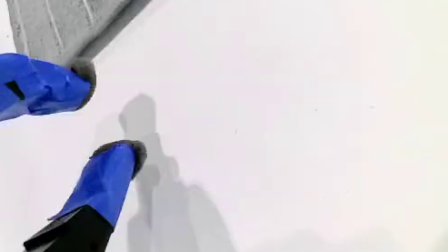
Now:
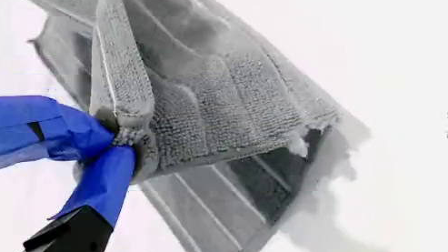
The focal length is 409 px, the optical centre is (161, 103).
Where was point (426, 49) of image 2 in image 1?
out of view
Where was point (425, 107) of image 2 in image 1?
out of view
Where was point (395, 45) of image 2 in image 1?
out of view
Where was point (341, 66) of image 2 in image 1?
out of view
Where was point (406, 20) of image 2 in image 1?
out of view
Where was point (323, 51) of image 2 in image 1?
out of view
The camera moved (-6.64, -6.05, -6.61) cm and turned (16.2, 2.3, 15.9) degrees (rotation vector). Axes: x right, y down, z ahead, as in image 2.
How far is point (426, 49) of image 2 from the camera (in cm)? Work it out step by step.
Match in image 1: out of view, so can't triangulate
Depth by eye ≈ 17.9 cm
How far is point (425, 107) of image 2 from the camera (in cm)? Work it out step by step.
Match in image 1: out of view, so can't triangulate
Depth by eye ≈ 17.8 cm
